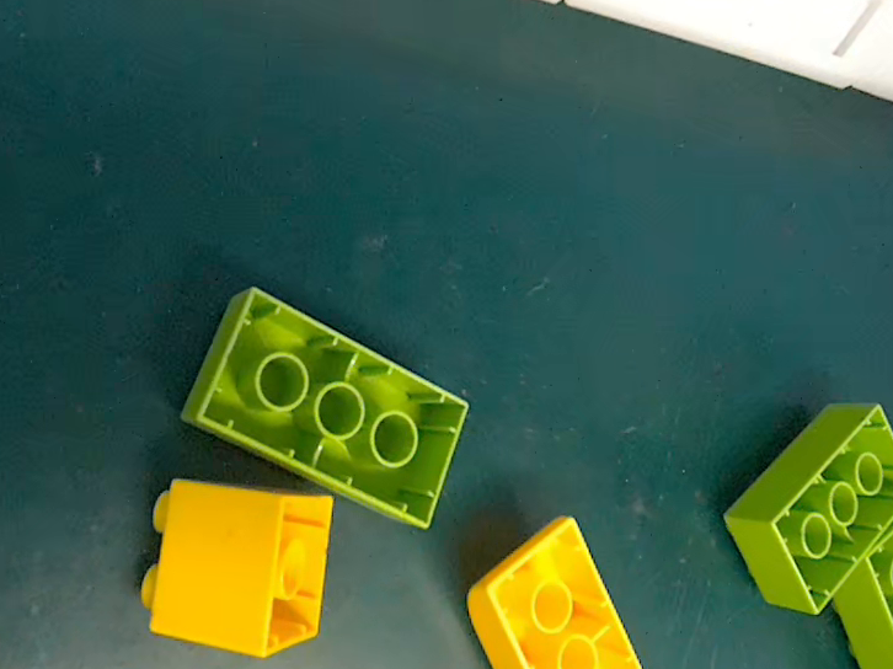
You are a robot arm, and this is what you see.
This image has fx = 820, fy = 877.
Left or right: which way does the small yellow lego located at column 241, row 567 travel to reach the yellow flat lego located at column 573, row 662 in this shot?
Answer:
right
Does the small yellow lego located at column 241, row 567 measure wider than 1 inch? Reply YES or NO.
Answer:
YES
